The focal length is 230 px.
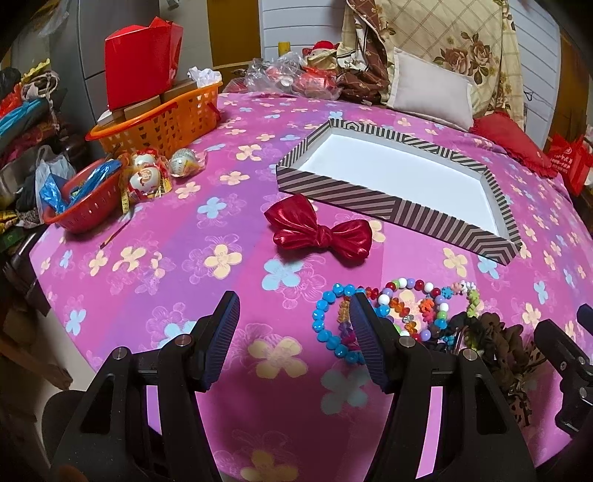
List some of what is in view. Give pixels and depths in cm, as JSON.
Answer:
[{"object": "red satin bow", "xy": [321, 232], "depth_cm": 21.0}]

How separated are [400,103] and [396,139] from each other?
1.904 feet

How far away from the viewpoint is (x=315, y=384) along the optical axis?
140 millimetres

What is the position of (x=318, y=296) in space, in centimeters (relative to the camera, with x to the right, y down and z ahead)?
(2.1, 4.6, 19.0)

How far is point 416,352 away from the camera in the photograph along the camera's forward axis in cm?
6.6

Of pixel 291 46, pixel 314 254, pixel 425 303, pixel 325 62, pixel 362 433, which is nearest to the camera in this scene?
pixel 362 433

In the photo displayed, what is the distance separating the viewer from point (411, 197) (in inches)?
10.99

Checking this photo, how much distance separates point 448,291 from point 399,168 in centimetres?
22.7

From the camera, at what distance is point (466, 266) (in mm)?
201

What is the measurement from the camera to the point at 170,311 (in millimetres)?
179

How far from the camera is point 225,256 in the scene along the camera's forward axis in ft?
0.727

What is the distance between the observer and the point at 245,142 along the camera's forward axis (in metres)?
0.416

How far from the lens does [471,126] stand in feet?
2.115

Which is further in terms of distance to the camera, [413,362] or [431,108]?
[431,108]

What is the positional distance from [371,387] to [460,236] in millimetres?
188

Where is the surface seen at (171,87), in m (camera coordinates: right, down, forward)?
(-0.264, -0.336, 0.357)

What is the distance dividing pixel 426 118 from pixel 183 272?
38.73 inches

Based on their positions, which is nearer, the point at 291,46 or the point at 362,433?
the point at 362,433
